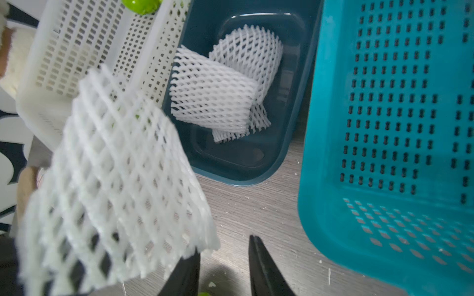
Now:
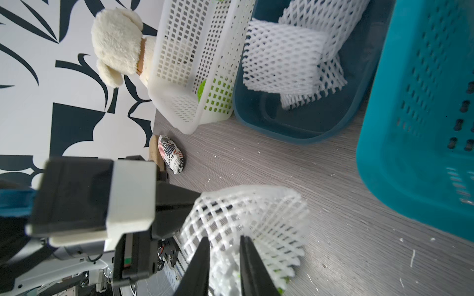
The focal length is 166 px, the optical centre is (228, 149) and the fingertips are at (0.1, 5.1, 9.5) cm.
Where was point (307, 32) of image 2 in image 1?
[240, 76]
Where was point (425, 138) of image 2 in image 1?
[329, 174]
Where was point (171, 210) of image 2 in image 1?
out of view
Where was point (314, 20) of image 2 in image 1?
[243, 64]
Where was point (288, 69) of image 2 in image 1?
[223, 108]
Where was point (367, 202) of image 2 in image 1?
[294, 231]
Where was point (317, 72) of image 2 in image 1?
[249, 114]
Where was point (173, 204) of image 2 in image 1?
out of view
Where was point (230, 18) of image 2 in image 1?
[155, 38]
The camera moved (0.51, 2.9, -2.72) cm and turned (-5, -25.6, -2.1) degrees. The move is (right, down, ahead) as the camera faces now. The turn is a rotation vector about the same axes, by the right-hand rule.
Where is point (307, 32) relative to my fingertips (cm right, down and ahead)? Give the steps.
Same point in image 1: (240, 76)
Lens distortion: small
Without the rotation = (240, 76) rotated by (5, 25.6, 2.1) degrees = (329, 47)
Parallax in x = 329 - 307 = 22 px
Pixels from centre = 329 - 228 = 101 px
Depth = (focal length * move right - pixels from centre * move ahead) / parallax = (166 * 0.51 - 101 * (-2.72)) / 22 = (84.66 - (-274.72)) / 22 = 359.38 / 22 = 16.3 cm
Right of the camera ≈ 7.8 cm
Down from the camera ≈ -10.7 cm
From the fingertips = (right, down, depth) - fingertips = (7.8, -10.7, 16.3) - (0.1, 5.1, 9.5) = (7.7, -15.8, 6.8) cm
If I closed now, would that point be between the fingertips? no
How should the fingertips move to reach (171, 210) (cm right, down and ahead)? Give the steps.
Same point in image 1: out of view, so can't triangulate
Depth ≈ 14.5 cm
Right of the camera ≈ -5.0 cm
Down from the camera ≈ 5.0 cm
From the fingertips = (right, down, depth) - fingertips = (-5.0, 5.0, 14.5) - (0.1, 5.1, 9.5) = (-5.1, -0.1, 5.0) cm
If I closed now, would that point be between the fingertips? no
